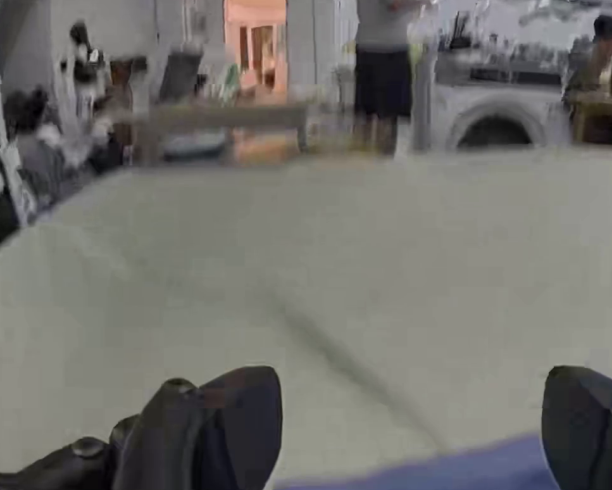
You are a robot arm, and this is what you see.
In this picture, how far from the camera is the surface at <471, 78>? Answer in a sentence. The distance from the camera to the surface at <471, 78> is 1180 millimeters.
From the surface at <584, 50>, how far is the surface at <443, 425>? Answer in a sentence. From the surface at <584, 50> to the surface at <443, 425> it is 2642 millimeters.
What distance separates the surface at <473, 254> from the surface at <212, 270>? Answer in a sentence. The surface at <473, 254> and the surface at <212, 270> are 391 millimeters apart.
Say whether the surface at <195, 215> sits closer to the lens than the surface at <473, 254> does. no
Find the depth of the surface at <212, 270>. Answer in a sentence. The surface at <212, 270> has a depth from the camera of 538 millimeters.
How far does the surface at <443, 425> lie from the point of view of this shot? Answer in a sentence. From the viewpoint of this photo, the surface at <443, 425> is 266 millimeters away.
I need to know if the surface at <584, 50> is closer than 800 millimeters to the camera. no
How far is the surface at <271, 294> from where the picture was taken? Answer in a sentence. The camera sees the surface at <271, 294> at a depth of 470 millimeters.
